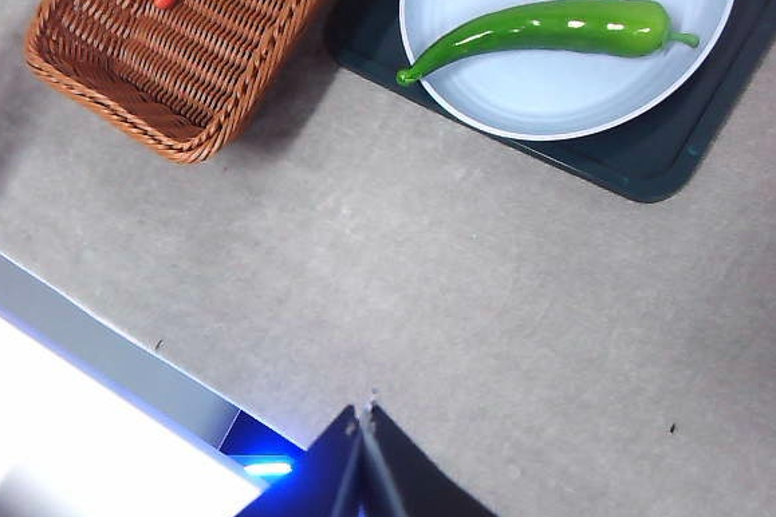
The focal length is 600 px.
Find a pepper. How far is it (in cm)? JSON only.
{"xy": [611, 26], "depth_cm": 35.7}
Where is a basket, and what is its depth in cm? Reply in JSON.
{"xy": [180, 75], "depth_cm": 47.9}
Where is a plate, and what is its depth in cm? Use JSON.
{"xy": [540, 95], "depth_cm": 39.7}
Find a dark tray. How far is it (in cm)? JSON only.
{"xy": [643, 158], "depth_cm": 37.3}
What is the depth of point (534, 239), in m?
0.389
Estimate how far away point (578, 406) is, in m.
0.367
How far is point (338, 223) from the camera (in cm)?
42.8
